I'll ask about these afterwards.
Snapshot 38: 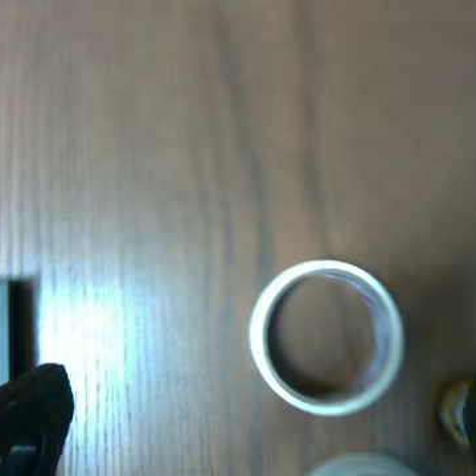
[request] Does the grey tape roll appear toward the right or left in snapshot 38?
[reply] right
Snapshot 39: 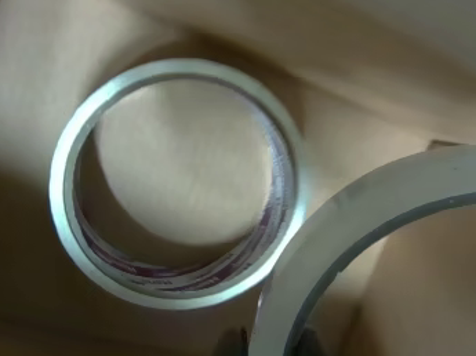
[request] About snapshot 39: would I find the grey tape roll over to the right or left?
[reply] left
